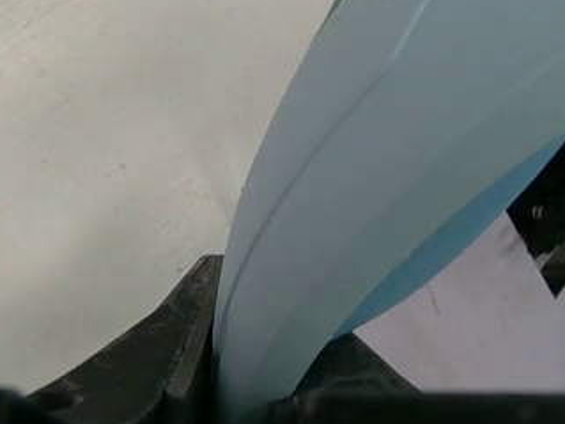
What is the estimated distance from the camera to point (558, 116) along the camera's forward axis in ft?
0.207

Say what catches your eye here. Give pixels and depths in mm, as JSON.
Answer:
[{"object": "headband", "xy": [438, 103], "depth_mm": 68}]

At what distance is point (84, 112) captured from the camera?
36.9 cm

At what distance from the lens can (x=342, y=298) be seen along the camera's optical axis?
0.073 meters

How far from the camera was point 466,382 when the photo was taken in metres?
0.499

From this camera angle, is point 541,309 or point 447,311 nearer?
point 447,311

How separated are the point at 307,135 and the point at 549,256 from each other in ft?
1.685

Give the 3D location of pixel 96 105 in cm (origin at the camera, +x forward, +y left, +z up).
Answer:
(37.2, 10.0, 5.7)

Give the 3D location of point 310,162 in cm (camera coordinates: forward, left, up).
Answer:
(7.9, -0.3, 0.6)

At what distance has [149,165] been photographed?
1.266 feet

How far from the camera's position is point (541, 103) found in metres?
0.063

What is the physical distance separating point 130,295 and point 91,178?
2.62 inches

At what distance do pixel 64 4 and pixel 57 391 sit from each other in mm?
329

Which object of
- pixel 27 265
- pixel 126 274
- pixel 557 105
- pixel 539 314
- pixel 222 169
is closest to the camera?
pixel 557 105

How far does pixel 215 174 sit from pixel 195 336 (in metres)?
0.314

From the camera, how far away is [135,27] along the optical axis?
0.384 metres

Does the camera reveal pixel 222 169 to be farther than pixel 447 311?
No

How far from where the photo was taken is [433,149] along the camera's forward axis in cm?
6.6
